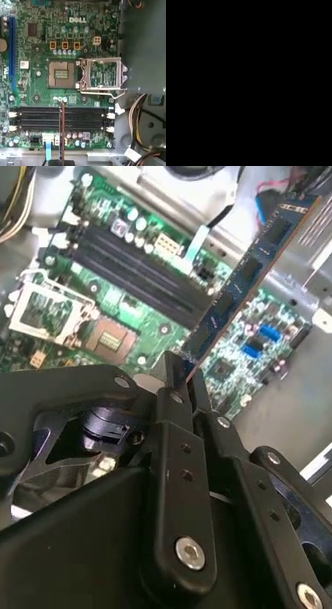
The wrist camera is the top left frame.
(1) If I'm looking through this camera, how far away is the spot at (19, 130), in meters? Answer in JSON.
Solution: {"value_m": 0.340}
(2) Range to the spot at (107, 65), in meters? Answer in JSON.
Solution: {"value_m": 0.367}
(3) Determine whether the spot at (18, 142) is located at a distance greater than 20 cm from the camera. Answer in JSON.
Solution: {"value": true}
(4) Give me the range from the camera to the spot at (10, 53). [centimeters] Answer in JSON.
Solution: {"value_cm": 34.1}
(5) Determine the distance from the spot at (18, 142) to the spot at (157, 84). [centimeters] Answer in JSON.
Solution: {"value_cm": 21.9}
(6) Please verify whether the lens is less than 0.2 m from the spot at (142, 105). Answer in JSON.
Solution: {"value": false}
